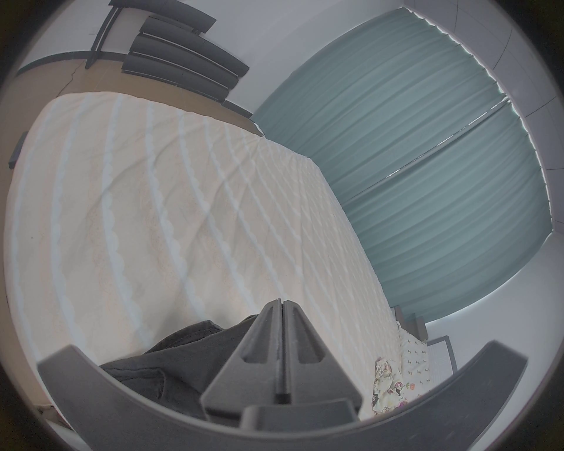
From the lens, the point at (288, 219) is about 45 cm away.
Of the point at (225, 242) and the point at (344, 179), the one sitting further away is the point at (344, 179).
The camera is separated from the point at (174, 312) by 15 cm.
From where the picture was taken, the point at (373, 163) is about 123 cm away.
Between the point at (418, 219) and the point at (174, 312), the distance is 169 cm.
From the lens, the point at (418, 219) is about 110 cm away.
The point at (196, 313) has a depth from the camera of 17 cm.
